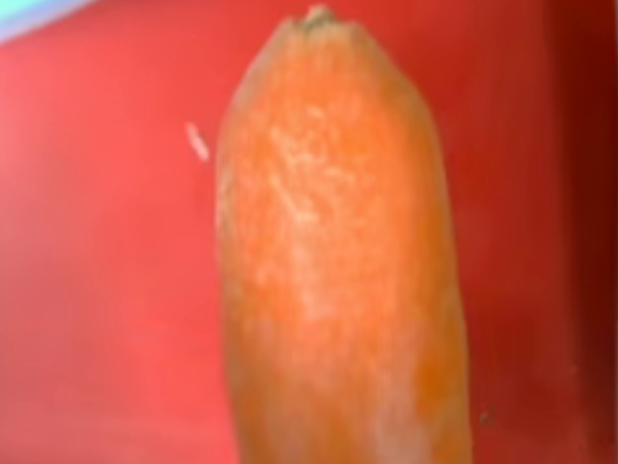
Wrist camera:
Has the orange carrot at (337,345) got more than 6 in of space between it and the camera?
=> Nope
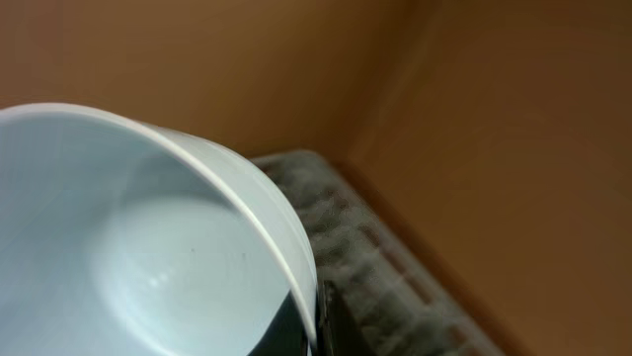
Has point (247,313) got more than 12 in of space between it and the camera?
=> Nope
